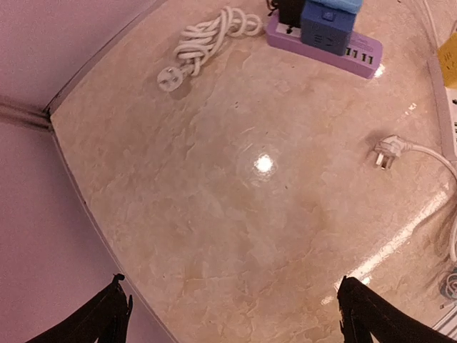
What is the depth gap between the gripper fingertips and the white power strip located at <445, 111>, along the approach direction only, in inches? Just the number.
8.4
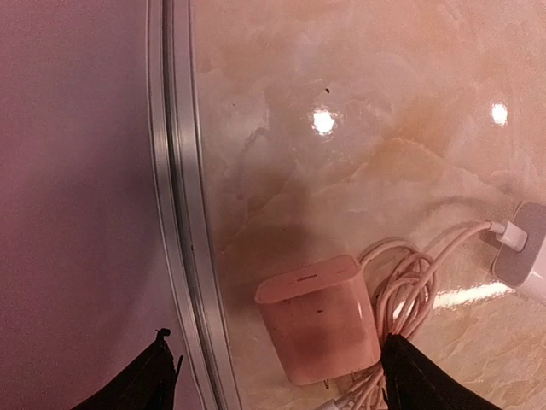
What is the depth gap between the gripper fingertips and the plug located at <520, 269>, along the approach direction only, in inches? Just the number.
0.6
